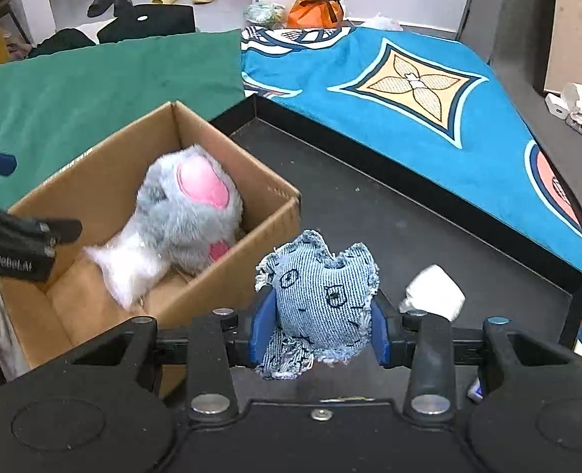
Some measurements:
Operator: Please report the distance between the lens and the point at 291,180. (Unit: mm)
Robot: Somewhere near 376 millimeters.
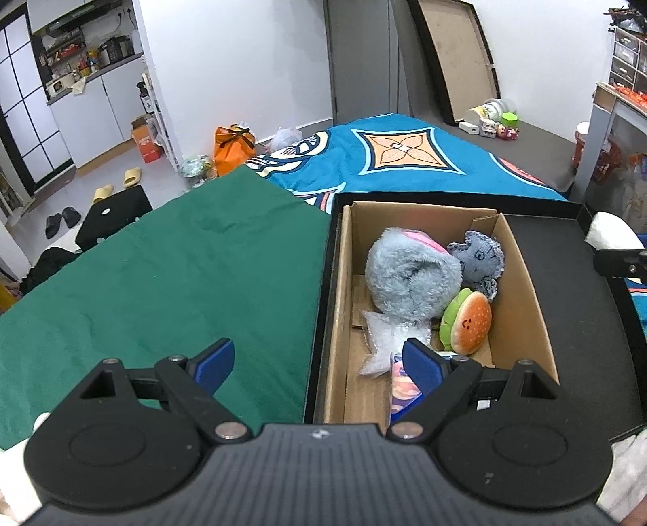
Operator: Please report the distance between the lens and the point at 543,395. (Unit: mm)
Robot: Somewhere near 69 millimeters.
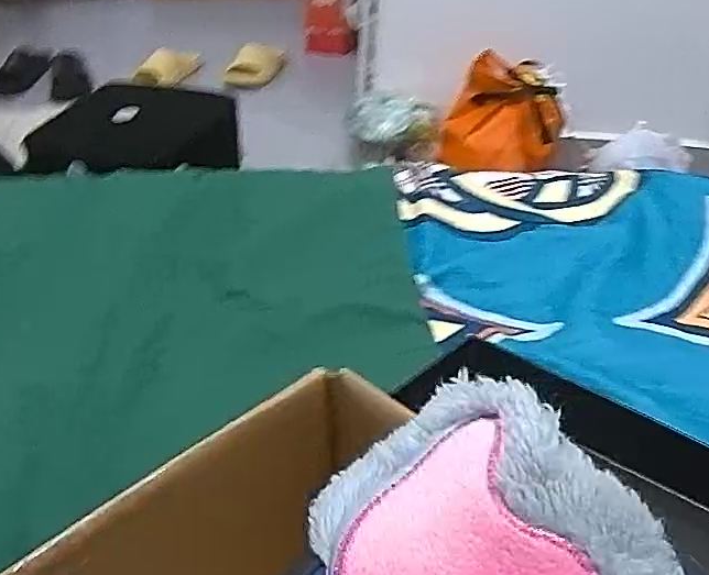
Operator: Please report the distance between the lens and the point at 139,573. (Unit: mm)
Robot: Somewhere near 246 millimeters.
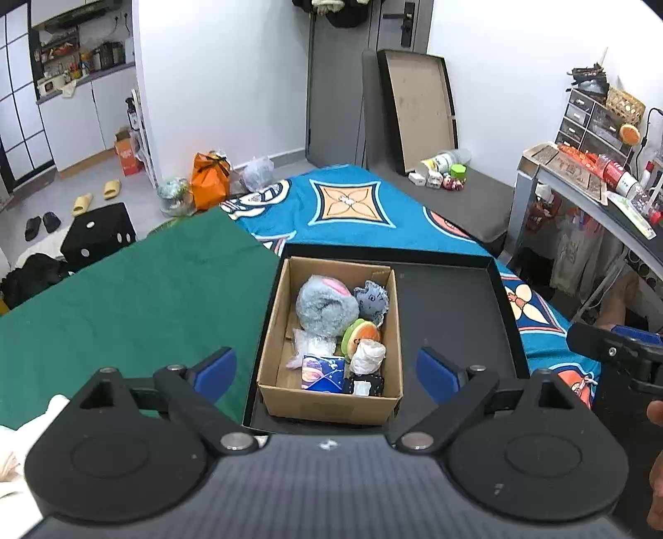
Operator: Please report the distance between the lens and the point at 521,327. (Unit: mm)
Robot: Somewhere near 484 millimeters.
